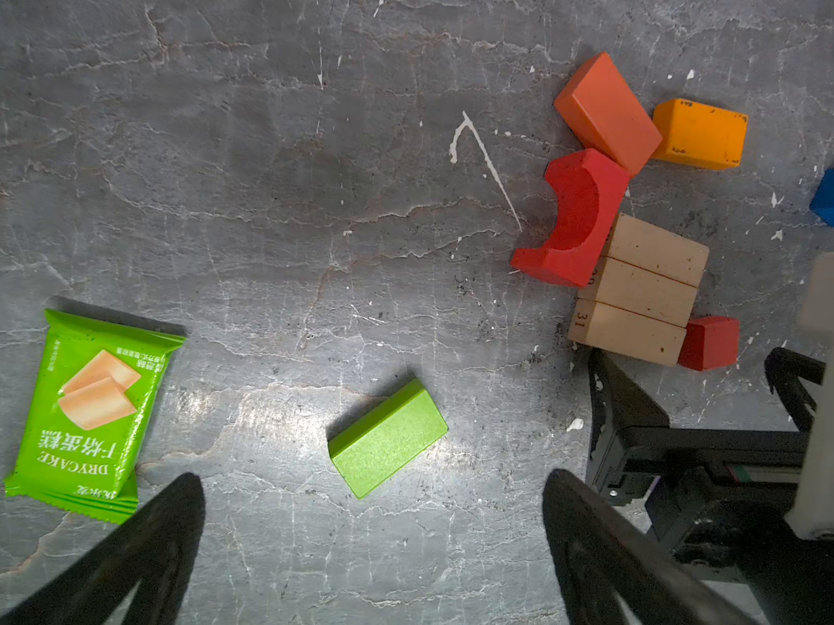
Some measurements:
Input: The green snack wrapper is not as close as the green bar to which side edge of the photo, left or right?
Output: right
Input: Gust hitting the green snack wrapper on its centre-facing side: would it move right or left in the photo?
Output: left
